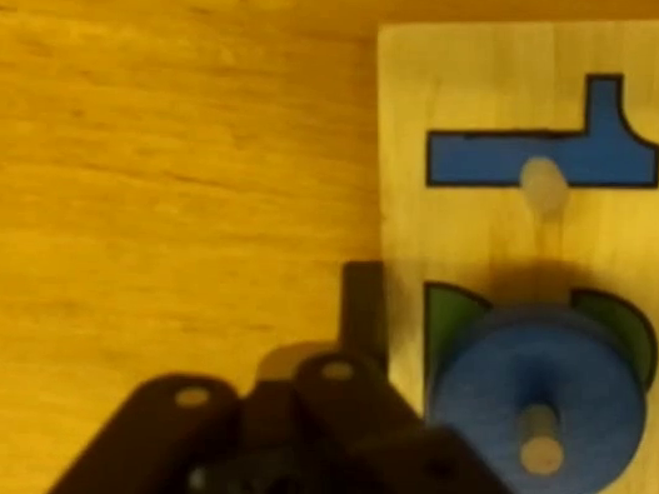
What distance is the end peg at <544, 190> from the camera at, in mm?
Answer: approximately 146 millimeters
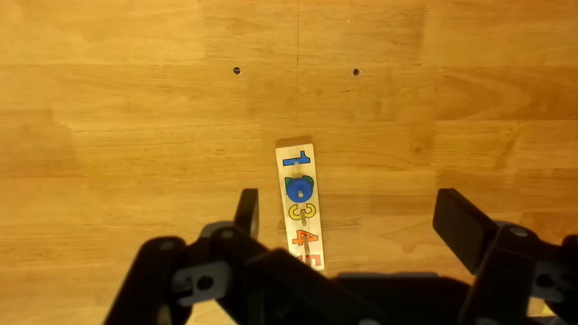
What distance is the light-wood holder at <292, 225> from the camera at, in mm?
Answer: approximately 511 millimeters
